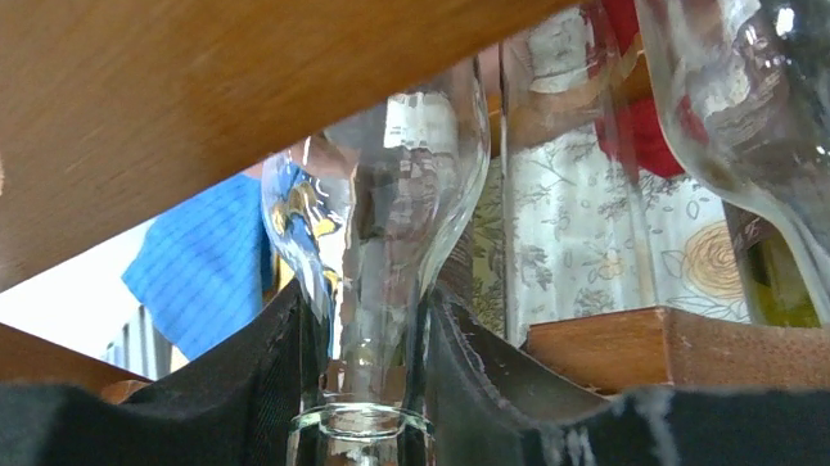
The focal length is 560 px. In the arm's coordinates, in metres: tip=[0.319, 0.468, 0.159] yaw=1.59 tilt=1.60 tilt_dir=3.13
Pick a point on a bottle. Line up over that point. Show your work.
Bottle: at (775, 290)
Going straight down, the gripper lands at: (367, 294)
Error right in the image ≈ 0.086 m
Error up in the image ≈ 0.012 m
Image right, in the arm's axes = (cos(yaw), sin(yaw)) = (cos(1.59), sin(1.59)) = (-0.019, 1.000)
Image up, in the arm's axes = (-sin(yaw), cos(yaw)) = (-1.000, -0.019)
Move = error right × image right + error up × image up = 0.086 × (-0.019, 1.000) + 0.012 × (-1.000, -0.019) = (-0.014, 0.086) m
Target = tip + move = (0.319, 0.468) + (-0.014, 0.086) = (0.305, 0.554) m
Length of the move = √((-0.014)² + 0.086²) = 0.087 m
Lined up before the move (within 0.02 m)? 0.087 ≥ 0.02, so no
